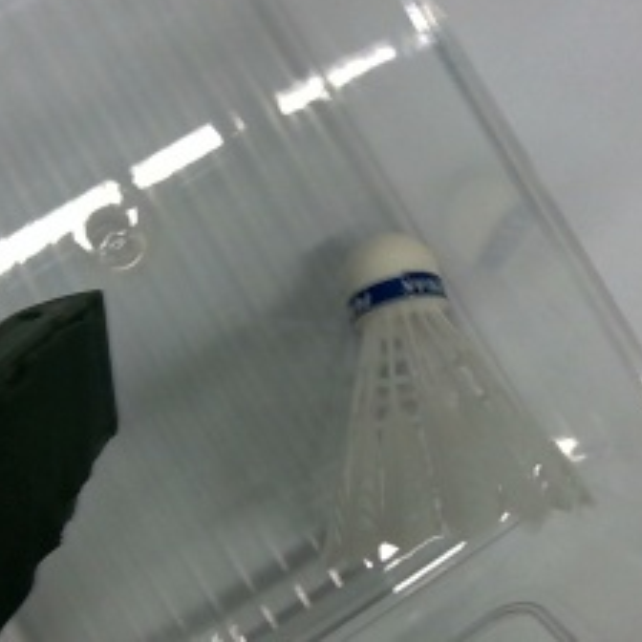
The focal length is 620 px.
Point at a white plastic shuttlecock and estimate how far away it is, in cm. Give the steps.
Location: (454, 468)
Opposite edges: (378, 239), (461, 540)
Span in pixels = √((461 − 378)² + (540 − 239)²) = 312 px
Physical span ≈ 8.9 cm
Distance = focal length × physical span ÷ span in pixels = 620 × 8.9 ÷ 312 = 17.7 cm
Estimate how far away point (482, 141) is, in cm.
18.8
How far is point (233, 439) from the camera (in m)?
0.175
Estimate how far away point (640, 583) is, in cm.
18.2
